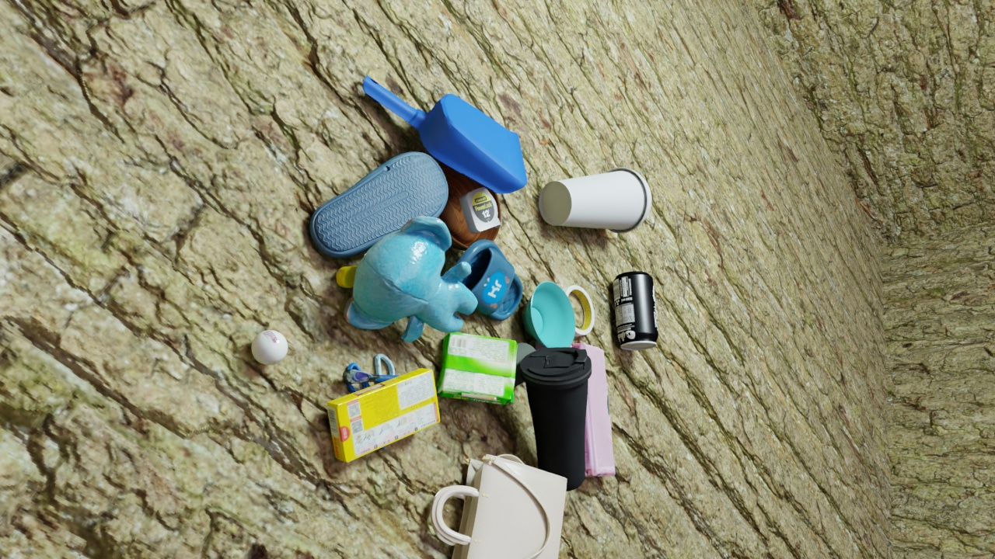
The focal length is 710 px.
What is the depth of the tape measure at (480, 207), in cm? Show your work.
Edges: (474, 189), (486, 230)
True size across the line of sight ≈ 6.4 cm
Size in pixels = sqrt((486 - 474)^2 + (230 - 189)^2) = 43 px
Distance = focal length * true size / size in pixels = 710 * 6.4 / 43 = 105.7 cm
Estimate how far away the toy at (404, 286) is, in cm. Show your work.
Edges: (348, 305), (477, 304)
True size across the line of sight ≈ 17.3 cm
Size in pixels = sqrt((477 - 348)^2 + (305 - 304)^2) = 129 px
Distance = focal length * true size / size in pixels = 710 * 17.3 / 129 = 95.2 cm
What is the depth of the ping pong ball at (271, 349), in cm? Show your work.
Edges: (251, 347), (288, 347)
True size across the line of sight ≈ 4.3 cm
Size in pixels = 288 - 251 = 37 px
Distance = focal length * true size / size in pixels = 710 * 4.3 / 37 = 82.5 cm
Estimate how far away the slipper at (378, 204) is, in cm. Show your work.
Edges: (311, 235), (444, 174)
True size across the line of sight ≈ 19.9 cm
Size in pixels = sqrt((444 - 311)^2 + (235 - 174)^2) = 146 px
Distance = focal length * true size / size in pixels = 710 * 19.9 / 146 = 96.8 cm
